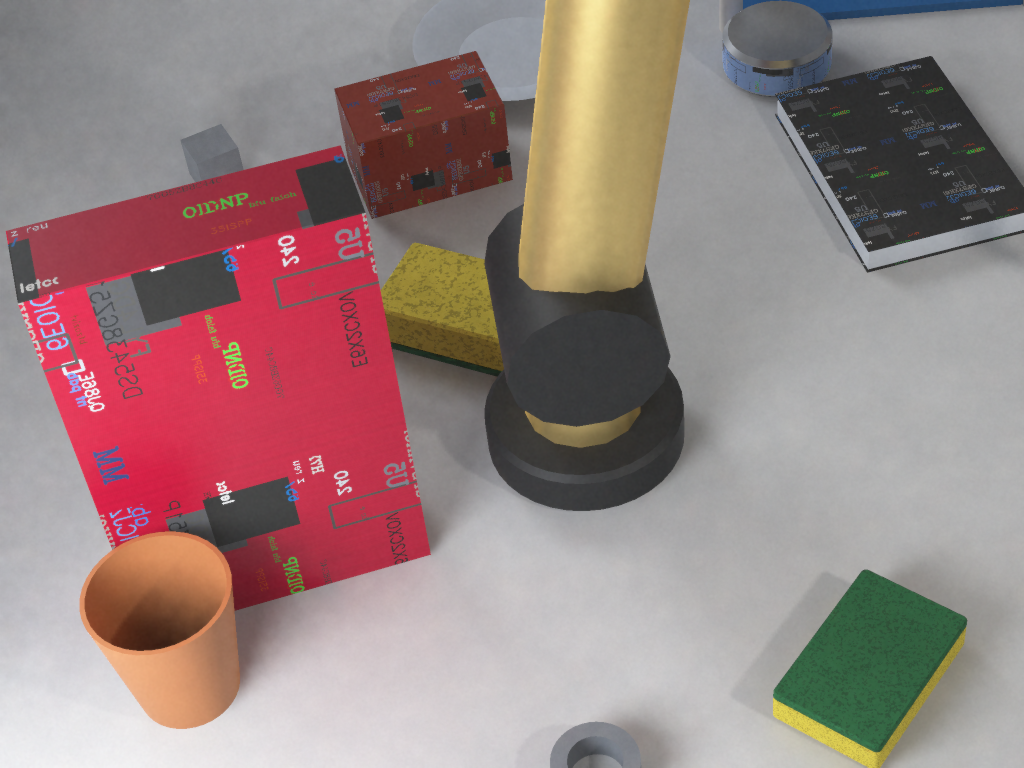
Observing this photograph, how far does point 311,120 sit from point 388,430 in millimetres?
474

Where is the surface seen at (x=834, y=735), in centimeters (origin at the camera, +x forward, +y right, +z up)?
(109.9, 18.2, -19.9)

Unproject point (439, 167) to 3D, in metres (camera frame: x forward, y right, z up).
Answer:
(1.441, -0.054, 0.160)

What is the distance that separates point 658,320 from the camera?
1.16 meters

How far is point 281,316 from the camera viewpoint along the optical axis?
105.4 centimetres

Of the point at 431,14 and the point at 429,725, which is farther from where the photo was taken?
the point at 431,14

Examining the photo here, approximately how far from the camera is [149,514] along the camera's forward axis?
1.13 meters

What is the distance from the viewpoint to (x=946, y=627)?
113.1 centimetres

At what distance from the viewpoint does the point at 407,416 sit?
51.81 inches

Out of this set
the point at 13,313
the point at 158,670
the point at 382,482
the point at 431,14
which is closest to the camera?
the point at 158,670

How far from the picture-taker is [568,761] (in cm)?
110.6

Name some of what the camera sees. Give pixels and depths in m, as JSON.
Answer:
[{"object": "box", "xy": [231, 372], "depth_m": 1.072}]

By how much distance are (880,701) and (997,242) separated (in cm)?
41.9

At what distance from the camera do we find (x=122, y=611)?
115.3cm

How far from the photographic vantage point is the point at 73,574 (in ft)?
4.09

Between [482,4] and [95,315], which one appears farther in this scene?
[482,4]

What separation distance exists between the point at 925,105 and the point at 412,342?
1.424 feet

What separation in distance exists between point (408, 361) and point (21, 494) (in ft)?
0.91
